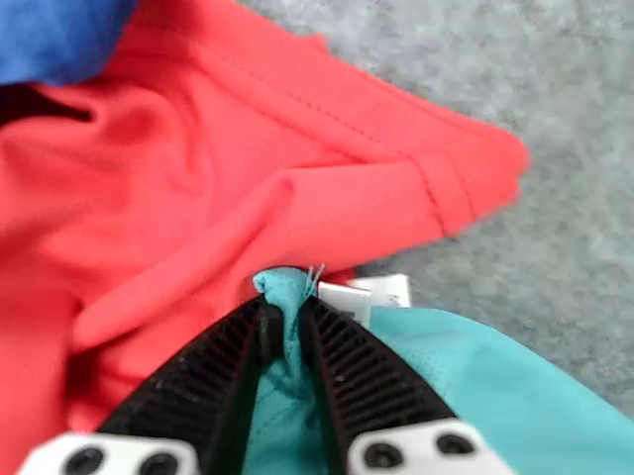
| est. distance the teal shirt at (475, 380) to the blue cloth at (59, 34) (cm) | 12.3 |
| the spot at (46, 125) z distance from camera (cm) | 10.6 |
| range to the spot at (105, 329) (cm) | 11.5 |
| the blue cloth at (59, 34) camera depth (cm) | 7.7 |
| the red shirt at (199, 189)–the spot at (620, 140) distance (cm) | 11.5 |
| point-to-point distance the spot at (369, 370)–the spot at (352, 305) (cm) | 2.9 |
